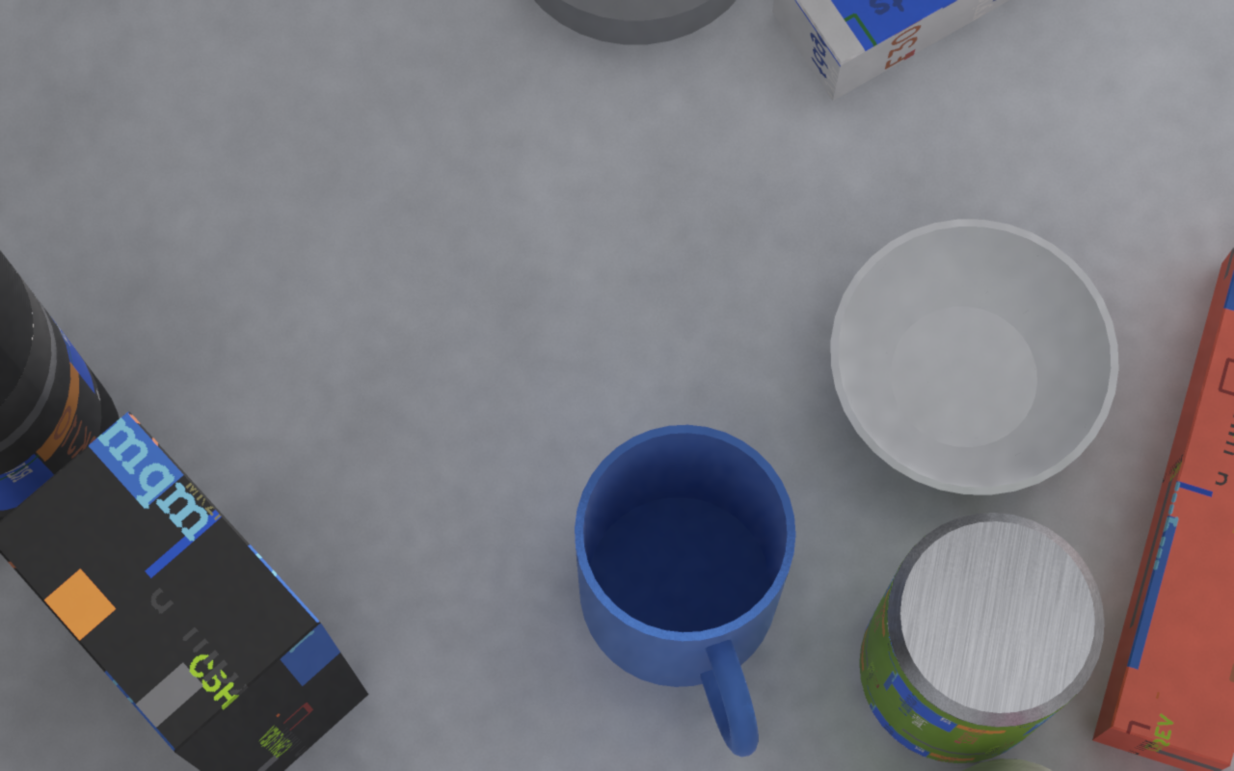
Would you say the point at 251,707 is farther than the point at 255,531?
No

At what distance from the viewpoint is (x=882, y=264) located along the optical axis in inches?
37.10

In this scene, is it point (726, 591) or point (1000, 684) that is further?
point (726, 591)

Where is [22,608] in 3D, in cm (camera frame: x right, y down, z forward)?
(-23.0, 8.6, 93.6)

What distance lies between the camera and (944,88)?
99.4 cm

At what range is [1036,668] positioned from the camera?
2.684 feet

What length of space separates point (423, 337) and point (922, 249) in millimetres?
200

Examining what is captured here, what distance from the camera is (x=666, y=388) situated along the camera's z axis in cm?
96.0

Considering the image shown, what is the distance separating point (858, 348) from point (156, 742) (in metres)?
0.310

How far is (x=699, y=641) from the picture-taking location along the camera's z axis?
830mm

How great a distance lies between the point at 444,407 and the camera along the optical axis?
95.8 centimetres

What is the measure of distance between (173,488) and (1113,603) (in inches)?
14.59

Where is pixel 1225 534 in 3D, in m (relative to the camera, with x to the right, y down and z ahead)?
(0.228, 0.056, 0.905)

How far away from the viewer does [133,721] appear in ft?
3.032

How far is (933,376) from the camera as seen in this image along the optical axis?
0.957 metres

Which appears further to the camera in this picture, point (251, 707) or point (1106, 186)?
point (1106, 186)

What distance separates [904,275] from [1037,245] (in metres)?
0.053
